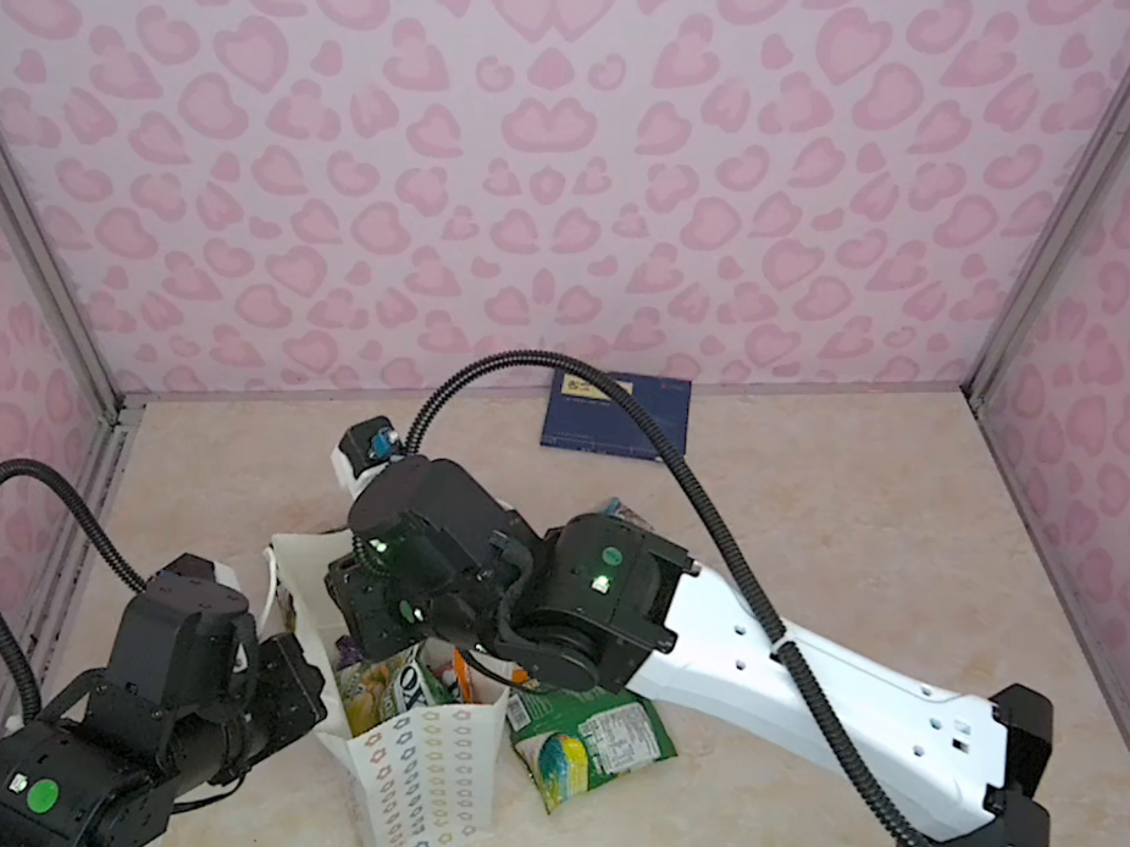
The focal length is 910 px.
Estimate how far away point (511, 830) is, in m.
0.86
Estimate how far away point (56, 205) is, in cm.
103.7
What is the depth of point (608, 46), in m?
0.92
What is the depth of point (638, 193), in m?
1.04
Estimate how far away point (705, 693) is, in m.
0.46
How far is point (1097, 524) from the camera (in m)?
1.06
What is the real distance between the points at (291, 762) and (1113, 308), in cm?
99.1
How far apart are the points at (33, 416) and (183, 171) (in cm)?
35.0
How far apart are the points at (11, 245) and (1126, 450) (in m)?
1.27
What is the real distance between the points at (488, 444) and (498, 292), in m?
0.19
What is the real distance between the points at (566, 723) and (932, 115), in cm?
74.8
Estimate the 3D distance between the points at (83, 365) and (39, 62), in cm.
38.7
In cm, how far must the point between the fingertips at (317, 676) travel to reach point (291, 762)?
8.1
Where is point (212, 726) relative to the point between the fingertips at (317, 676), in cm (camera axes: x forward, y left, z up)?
-16.5, 3.0, 0.7
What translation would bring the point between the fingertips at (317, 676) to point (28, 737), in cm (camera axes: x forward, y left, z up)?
-24.3, 9.8, 2.4
